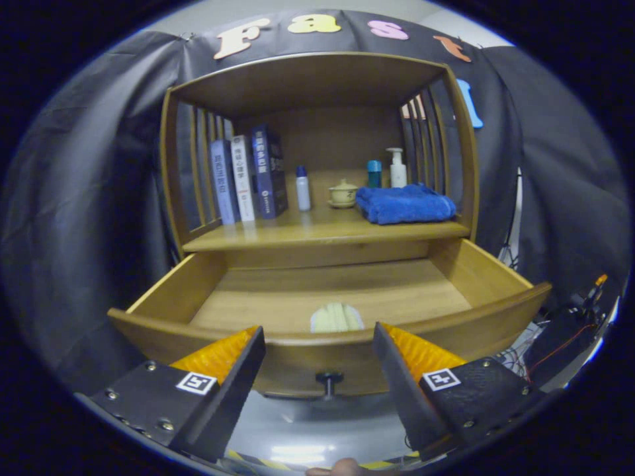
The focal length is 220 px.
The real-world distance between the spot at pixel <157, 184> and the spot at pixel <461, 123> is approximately 91 cm.
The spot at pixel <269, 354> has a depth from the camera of 15 cm.
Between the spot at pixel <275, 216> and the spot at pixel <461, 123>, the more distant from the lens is the spot at pixel <275, 216>.
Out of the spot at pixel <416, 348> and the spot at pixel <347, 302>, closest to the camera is the spot at pixel <416, 348>.
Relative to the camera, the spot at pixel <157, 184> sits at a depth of 62 cm.
